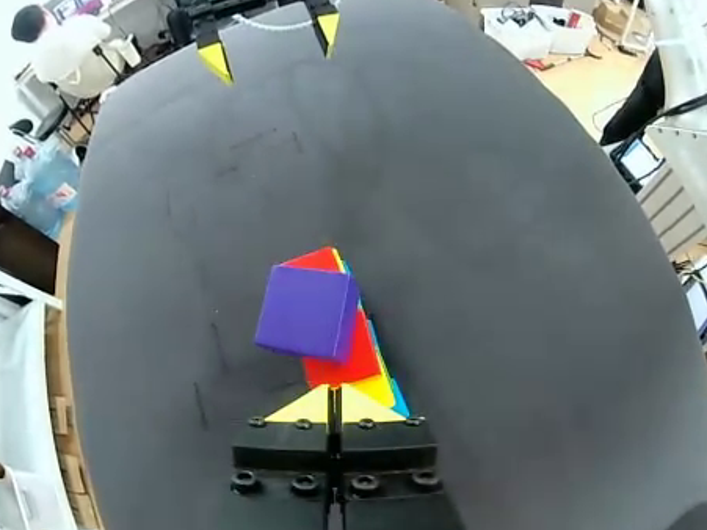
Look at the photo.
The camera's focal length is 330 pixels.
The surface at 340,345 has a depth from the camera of 4.4 in.
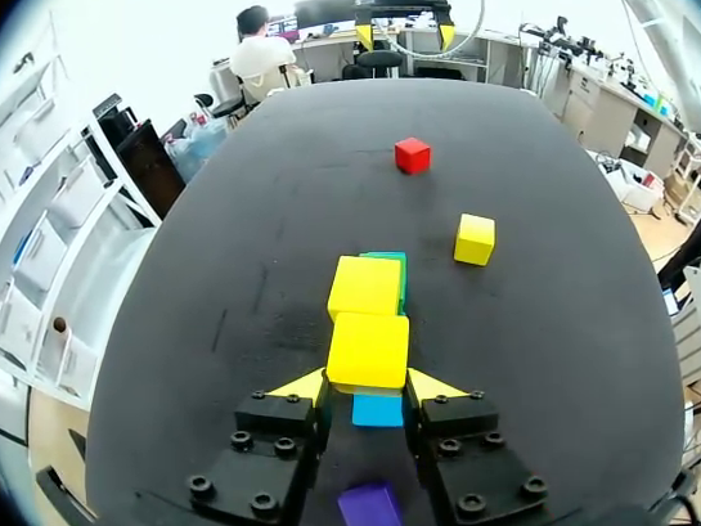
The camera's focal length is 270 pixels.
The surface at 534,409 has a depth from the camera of 5.6 in.
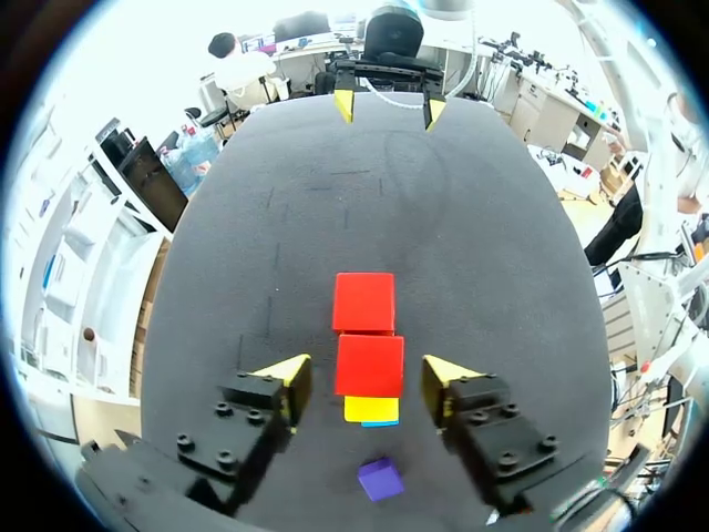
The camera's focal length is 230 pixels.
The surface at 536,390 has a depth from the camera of 7.2 in.
